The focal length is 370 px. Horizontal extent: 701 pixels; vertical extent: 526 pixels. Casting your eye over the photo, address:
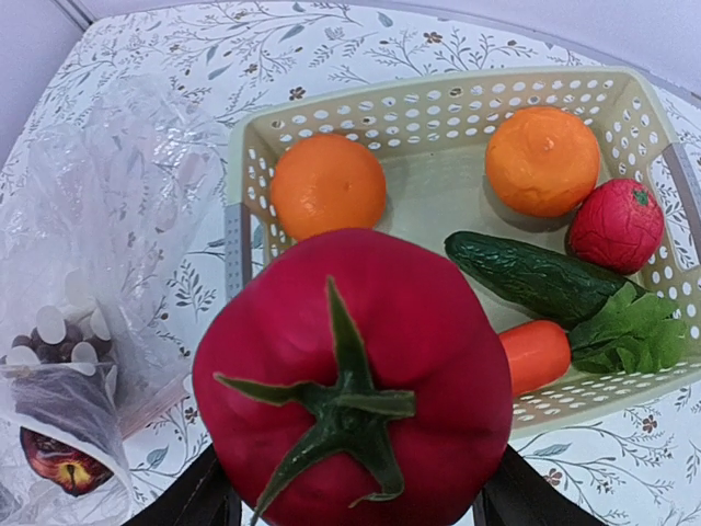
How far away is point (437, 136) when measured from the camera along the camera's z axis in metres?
0.263

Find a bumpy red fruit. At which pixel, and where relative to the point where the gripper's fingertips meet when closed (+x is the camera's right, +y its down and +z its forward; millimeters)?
(616, 225), offset (162, -74, 97)

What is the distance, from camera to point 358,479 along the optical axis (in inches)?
2.40

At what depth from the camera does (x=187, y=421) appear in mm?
264

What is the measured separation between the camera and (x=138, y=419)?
0.268 metres

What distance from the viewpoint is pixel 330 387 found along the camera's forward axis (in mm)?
65

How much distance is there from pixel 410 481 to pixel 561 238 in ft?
0.806

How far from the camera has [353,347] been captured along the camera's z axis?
6.4 centimetres

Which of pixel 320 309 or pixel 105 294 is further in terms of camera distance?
pixel 105 294

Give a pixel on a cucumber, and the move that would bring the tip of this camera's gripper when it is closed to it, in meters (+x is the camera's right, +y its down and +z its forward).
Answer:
(531, 277), offset (0.110, -0.042, 0.119)

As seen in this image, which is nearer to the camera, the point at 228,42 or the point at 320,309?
the point at 320,309

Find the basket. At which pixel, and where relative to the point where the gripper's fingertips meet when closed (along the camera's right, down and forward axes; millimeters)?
[438,93], offset (54, -160, 127)

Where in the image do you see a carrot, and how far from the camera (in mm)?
(535, 356), 197 mm

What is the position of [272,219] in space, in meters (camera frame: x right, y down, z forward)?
(-0.052, -0.027, 0.239)

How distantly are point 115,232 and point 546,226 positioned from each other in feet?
1.272

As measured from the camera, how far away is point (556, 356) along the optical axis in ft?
0.636

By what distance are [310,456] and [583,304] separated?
20.4 cm

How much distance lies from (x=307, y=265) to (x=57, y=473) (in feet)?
0.741

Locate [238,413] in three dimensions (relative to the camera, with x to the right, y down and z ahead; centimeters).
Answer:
(-2.3, 3.0, 6.7)

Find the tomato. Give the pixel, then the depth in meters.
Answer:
(351, 373), 0.064 meters

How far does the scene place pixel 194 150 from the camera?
1.075ft

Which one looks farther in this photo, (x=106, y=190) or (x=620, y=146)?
(x=106, y=190)
